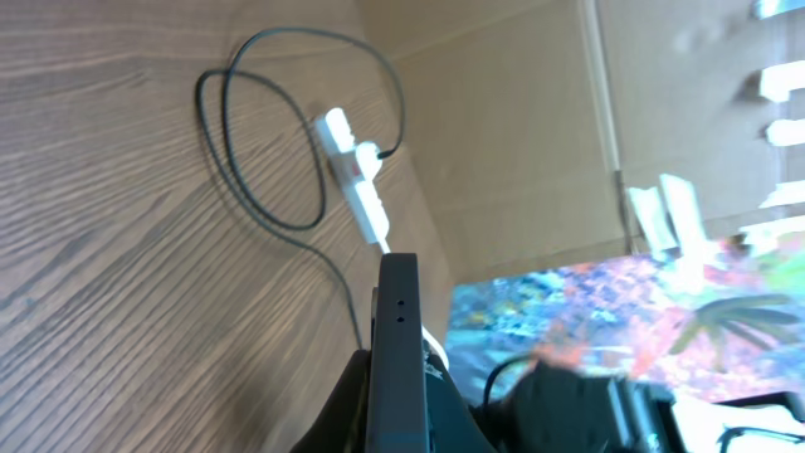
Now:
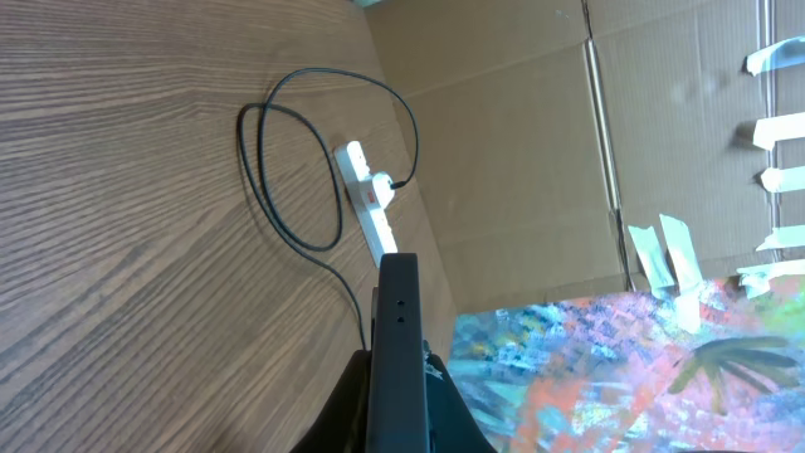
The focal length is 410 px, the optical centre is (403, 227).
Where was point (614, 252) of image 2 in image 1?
[614, 215]
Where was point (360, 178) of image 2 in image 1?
[343, 149]
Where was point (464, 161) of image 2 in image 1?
[456, 126]
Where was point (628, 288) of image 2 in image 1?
[629, 252]
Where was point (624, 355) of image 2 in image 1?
[625, 319]
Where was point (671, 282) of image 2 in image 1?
[672, 244]
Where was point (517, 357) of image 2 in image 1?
[517, 326]
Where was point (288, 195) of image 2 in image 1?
[262, 171]
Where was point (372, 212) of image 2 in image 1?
[358, 185]
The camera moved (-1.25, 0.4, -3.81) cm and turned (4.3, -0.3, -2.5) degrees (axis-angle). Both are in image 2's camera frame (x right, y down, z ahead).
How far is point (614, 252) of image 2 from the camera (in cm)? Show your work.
In image 1: (614, 215)
Lens distortion: small
Without the rotation = (614, 215) rotated by (-4.3, 0.3, 2.5) degrees = (617, 255)
Shift in x = 617 - 614 = 3 px, too small to triangulate
Depth by eye ≈ 97.7 cm
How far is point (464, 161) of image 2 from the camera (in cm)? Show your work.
In image 1: (456, 126)
Lens distortion: small
Without the rotation = (456, 126) rotated by (-4.3, 0.3, 2.5) degrees = (461, 160)
Shift in x = 461 - 464 = -3 px, too small to triangulate
Depth by eye ≈ 98.7 cm
